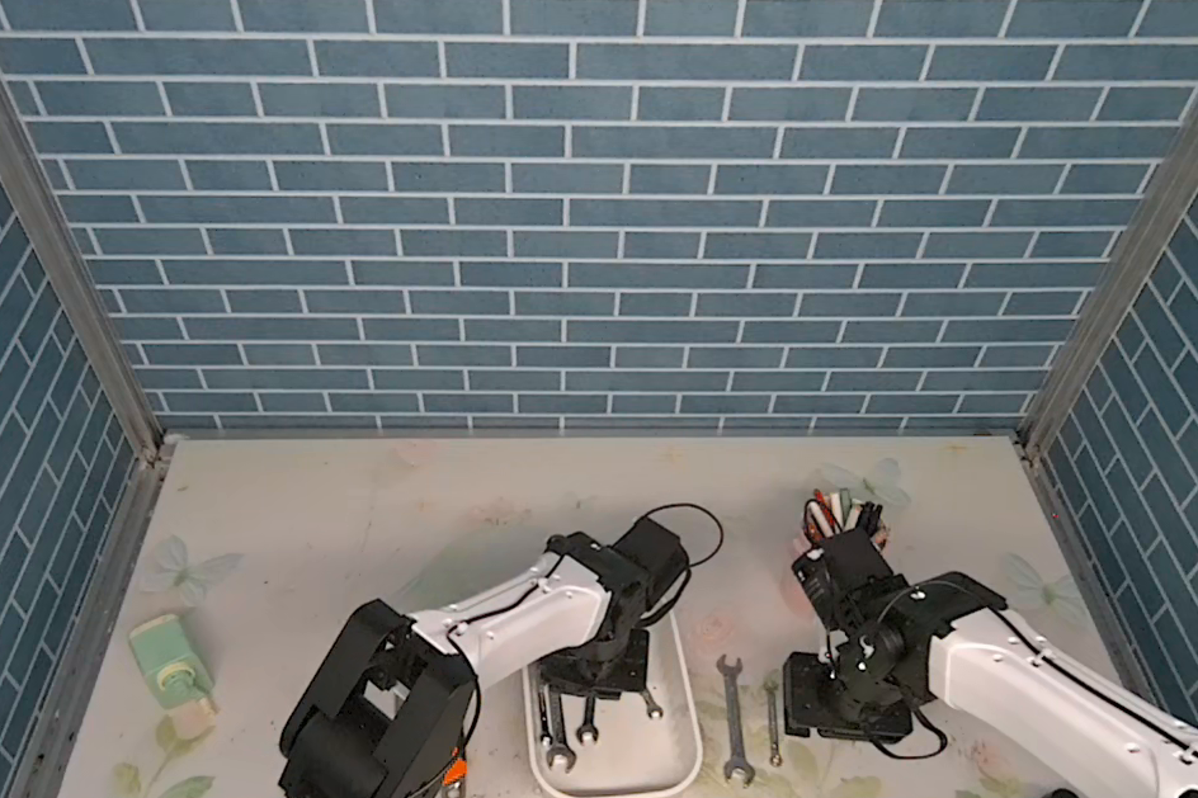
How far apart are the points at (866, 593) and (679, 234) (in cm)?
51.2
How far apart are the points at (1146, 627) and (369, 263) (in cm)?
97.3
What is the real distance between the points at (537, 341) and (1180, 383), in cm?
71.2
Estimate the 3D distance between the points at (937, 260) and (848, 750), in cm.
55.9
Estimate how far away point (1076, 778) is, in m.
0.531
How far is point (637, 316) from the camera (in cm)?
112.2
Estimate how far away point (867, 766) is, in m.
0.943
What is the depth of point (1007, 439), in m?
1.247
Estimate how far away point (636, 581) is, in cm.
75.7
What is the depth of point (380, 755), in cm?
56.9
